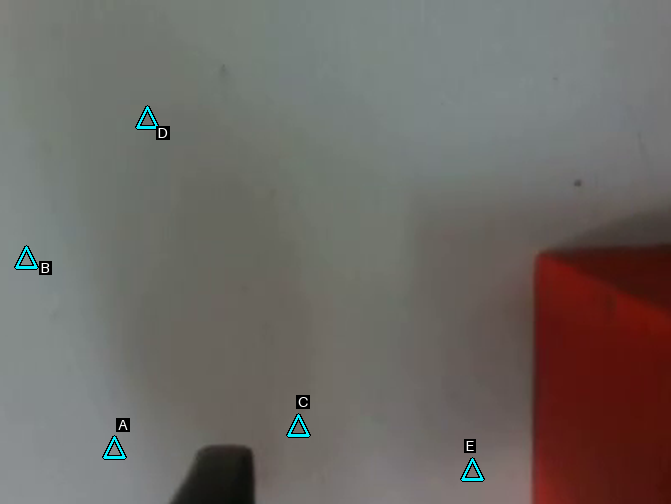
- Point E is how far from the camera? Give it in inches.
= 5.6
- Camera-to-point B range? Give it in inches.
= 5.0
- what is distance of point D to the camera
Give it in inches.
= 5.0
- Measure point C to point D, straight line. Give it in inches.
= 1.7
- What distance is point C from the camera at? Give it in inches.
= 5.4
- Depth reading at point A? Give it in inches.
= 5.2
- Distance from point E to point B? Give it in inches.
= 2.6
